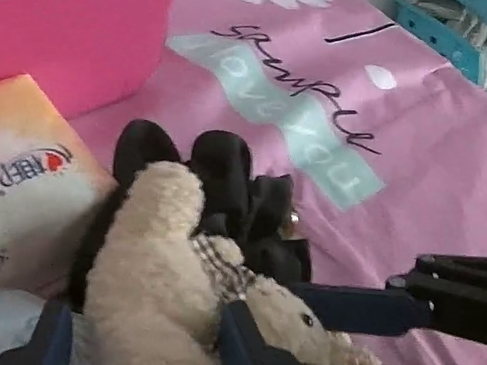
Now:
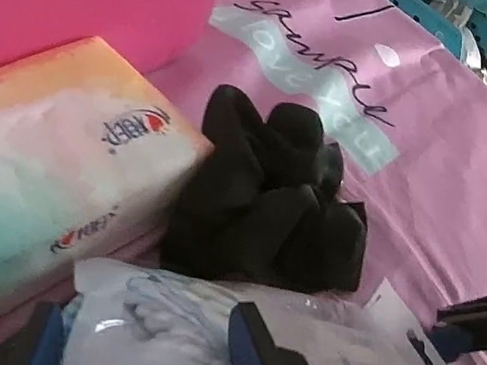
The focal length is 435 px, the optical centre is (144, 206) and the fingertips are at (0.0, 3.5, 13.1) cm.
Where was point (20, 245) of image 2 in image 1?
out of view
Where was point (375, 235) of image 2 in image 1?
[335, 279]
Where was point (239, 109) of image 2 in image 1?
[154, 144]
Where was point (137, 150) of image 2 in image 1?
[28, 191]
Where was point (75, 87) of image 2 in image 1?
out of view
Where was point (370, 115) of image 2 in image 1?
[353, 144]
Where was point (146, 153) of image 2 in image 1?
[37, 194]
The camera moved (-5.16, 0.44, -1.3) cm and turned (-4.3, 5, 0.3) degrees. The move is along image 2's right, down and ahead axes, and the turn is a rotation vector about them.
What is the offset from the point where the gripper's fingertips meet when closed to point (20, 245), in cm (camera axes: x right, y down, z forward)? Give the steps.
In image 1: out of view, so can't triangulate
Estimated depth ≈ 13.3 cm
Right of the camera = (x - centre x) * depth / focal length = (20 - 144) * 13.3 / 435 = -3.8 cm
Down from the camera = (y - centre y) * depth / focal length = (245 - 206) * 13.3 / 435 = 1.2 cm
From the fingertips = (right, down, depth) - fingertips = (-3.8, 1.2, 13.3) - (0.0, 3.5, 13.1) = (-3.8, -2.3, 0.2) cm
Between the fingers? no
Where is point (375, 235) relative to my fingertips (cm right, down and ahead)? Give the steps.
In image 1: (335, 279)
Lens distortion: too large to triangulate
Estimated depth ≈ 22.4 cm
Right of the camera ≈ 13.3 cm
Down from the camera ≈ 1.7 cm
From the fingertips = (right, down, depth) - fingertips = (13.3, 1.7, 22.4) - (0.0, 3.5, 13.1) = (13.3, -1.8, 9.3) cm
Between the fingers? no
